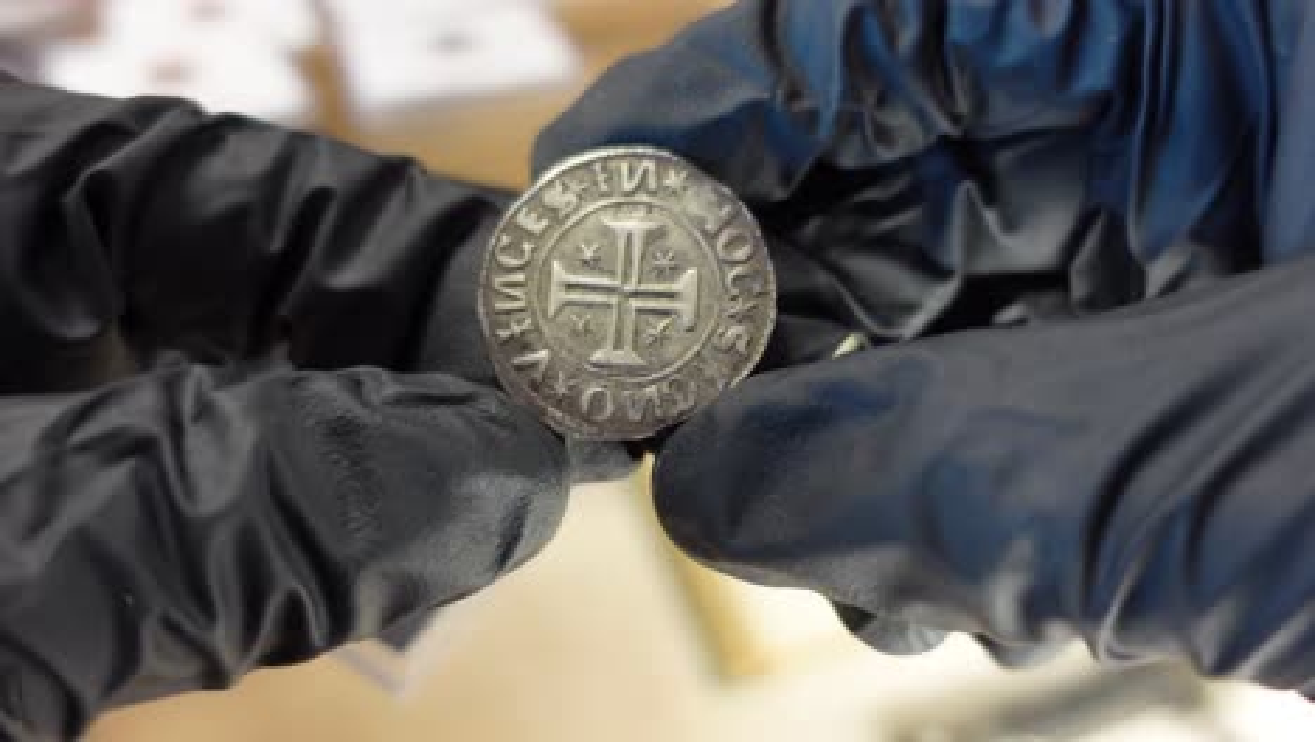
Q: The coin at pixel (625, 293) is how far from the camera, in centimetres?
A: 17
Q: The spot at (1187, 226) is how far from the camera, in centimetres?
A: 18
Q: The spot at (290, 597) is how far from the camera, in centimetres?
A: 15
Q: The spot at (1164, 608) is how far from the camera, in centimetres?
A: 15
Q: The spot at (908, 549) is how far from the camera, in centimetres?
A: 16
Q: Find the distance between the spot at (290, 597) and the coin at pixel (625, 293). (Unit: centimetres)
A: 4
